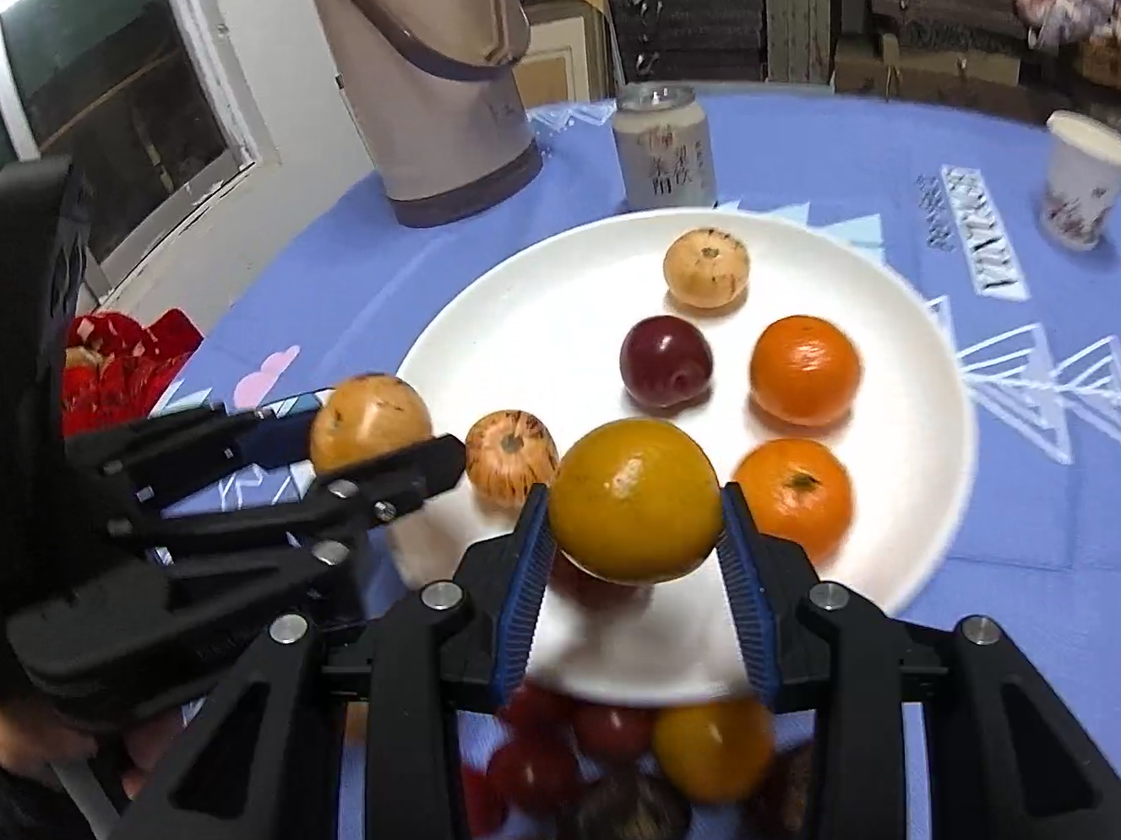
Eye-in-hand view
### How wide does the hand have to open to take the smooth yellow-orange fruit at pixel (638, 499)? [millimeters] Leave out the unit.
35

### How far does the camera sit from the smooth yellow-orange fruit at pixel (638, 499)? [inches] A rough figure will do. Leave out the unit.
4

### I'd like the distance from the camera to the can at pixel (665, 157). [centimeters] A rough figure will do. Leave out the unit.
31

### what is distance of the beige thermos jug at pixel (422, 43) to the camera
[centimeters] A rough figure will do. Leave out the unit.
30

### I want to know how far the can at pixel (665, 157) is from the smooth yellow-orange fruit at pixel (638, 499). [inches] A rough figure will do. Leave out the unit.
11

